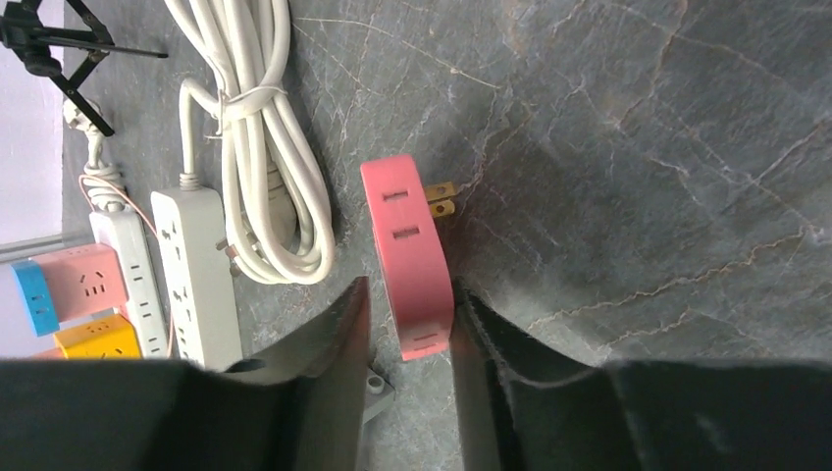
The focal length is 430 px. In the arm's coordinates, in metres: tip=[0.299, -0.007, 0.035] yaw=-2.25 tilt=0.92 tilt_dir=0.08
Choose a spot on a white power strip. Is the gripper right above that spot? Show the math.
White power strip: at (185, 210)
Going straight down, the gripper lands at: (456, 264)
Offset right in the image ≈ -0.204 m
Offset up in the image ≈ -0.003 m
Image right, in the arm's axes = (cos(yaw), sin(yaw)) = (cos(-2.25), sin(-2.25)) = (-0.628, -0.778)
Image up, in the arm's axes = (-sin(yaw), cos(yaw)) = (0.778, -0.628)
Move = offset right × image right + offset up × image up = -0.204 × (-0.628, -0.778) + (-0.003) × (0.778, -0.628) = (0.126, 0.161) m
Target = tip + move = (0.299, -0.007) + (0.126, 0.161) = (0.425, 0.154) m
Distance to move = √(0.126² + 0.161²) = 0.204 m
Lined up (within 0.02 m)? 0.204 ≥ 0.02, so no
